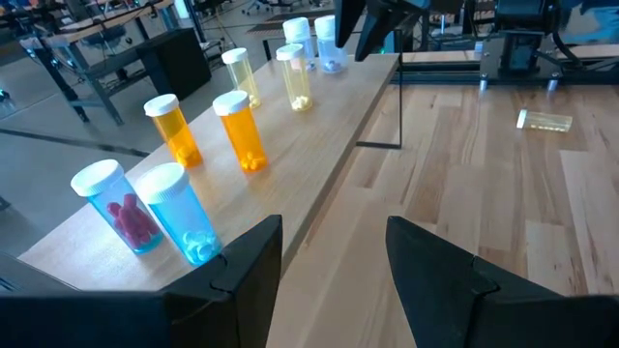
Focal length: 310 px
[request] Give me the width of the yellow bottle seen at (162, 109), please. (Unit: centimeters)
[reply] The yellow bottle seen at (162, 109) is approximately 2.3 cm in width.
[request] Based on this photo, what's the distance between the yellow bottle seen at (162, 109) and the white cap seen at (98, 177) (centimeters)?
[reply] A string stretched from the yellow bottle seen at (162, 109) to the white cap seen at (98, 177) would measure 8.8 cm.
[request] Which sits closer to the camera, the white cap seen at (98, 177) or the yellow bottle seen at (162, 109), in this frame?
[reply] Of the white cap seen at (98, 177) and the yellow bottle seen at (162, 109), the camera is closer to the white cap.
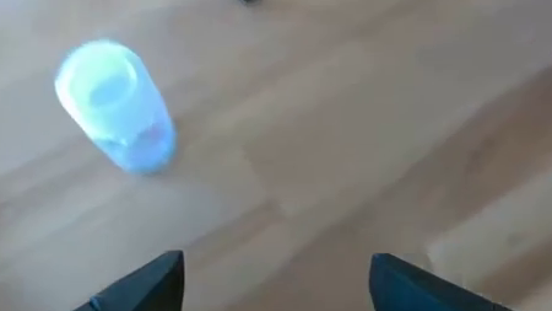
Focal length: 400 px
[request] Give me the width of the bottle seen at (106, 87), please. (Unit: centimeters)
[reply] The bottle seen at (106, 87) is approximately 3.2 cm in width.
